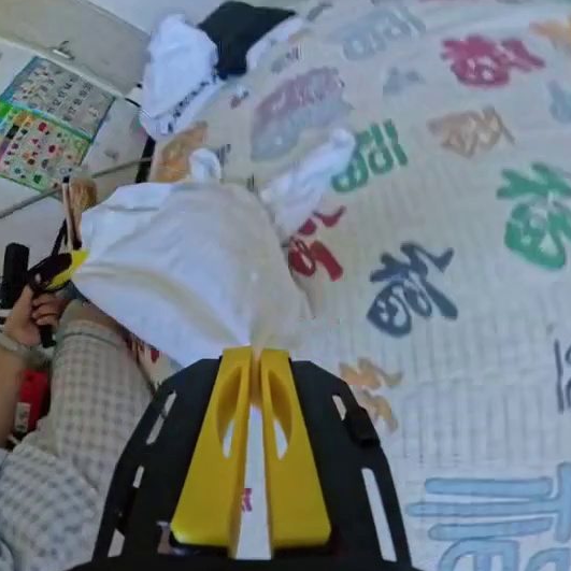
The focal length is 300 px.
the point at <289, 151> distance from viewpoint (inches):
16.0
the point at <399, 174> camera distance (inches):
11.7
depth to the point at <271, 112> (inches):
18.5
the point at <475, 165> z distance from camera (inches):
10.0
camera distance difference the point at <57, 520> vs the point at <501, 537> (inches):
2.2
